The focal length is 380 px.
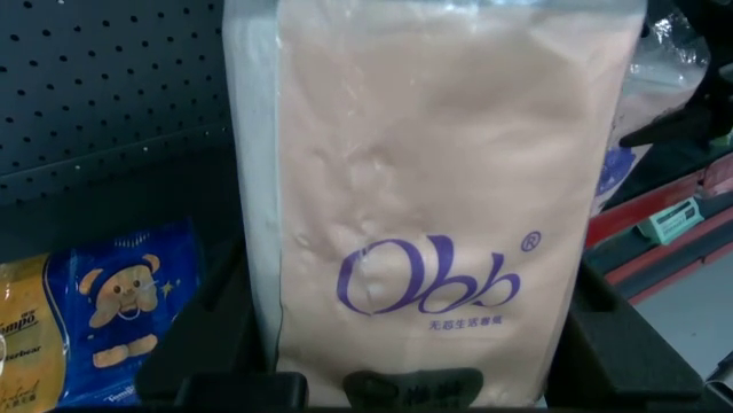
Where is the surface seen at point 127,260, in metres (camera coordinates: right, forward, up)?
(-0.222, 0.347, -0.046)

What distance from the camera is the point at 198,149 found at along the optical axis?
0.52m

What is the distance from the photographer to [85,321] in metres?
0.31

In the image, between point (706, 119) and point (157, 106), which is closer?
point (706, 119)

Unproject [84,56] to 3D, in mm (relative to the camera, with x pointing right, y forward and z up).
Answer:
(-300, 395, 165)

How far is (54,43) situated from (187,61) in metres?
0.12

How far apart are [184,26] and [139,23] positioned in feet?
0.15

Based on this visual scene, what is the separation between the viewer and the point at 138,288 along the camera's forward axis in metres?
0.33

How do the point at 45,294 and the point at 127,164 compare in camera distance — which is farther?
the point at 127,164

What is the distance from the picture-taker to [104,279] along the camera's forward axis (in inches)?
13.13

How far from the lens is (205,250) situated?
1.404 ft

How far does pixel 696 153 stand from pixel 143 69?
2.525 feet

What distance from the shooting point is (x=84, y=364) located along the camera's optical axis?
28.8cm

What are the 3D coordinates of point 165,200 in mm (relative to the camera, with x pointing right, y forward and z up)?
(-253, 472, 14)

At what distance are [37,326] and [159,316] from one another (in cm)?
9.6

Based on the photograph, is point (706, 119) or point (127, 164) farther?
point (127, 164)

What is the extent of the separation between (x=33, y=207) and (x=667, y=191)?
0.82 m

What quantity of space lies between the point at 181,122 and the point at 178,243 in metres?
0.20

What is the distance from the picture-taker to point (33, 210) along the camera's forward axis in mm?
449

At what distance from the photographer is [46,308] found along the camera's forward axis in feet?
1.03

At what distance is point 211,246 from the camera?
43.2cm
